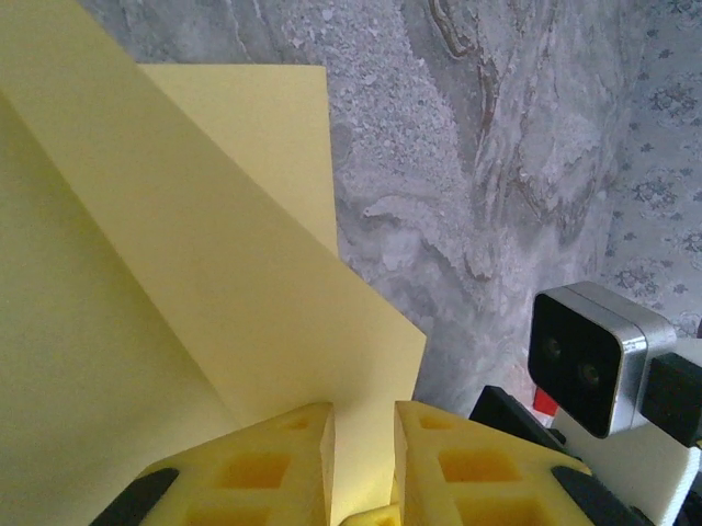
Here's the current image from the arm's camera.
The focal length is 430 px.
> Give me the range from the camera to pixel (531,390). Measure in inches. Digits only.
14
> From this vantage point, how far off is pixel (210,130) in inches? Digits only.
4
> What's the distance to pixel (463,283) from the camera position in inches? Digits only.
8
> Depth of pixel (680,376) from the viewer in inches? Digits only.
5
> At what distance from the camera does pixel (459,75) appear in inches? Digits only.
7
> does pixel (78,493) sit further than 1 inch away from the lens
yep
